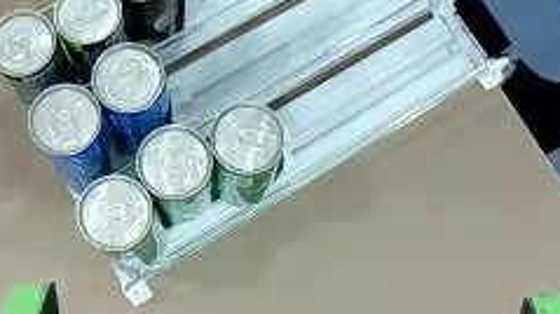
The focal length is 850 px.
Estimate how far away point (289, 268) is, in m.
0.689
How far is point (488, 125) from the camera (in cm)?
73.8
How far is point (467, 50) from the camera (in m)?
0.753
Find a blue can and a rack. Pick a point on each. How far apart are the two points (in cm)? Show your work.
Blue can: pixel (66, 118), depth ≈ 57.2 cm
Rack: pixel (319, 19), depth ≈ 75.4 cm
Offset in the image plane ≈ 20.0 cm
Depth offset = 75.4 - 57.2 = 18.2 cm
Straight-line distance = sqrt(offset in the image plane^2 + depth offset^2) = sqrt(20.0^2 + 18.2^2) = 27.0 cm
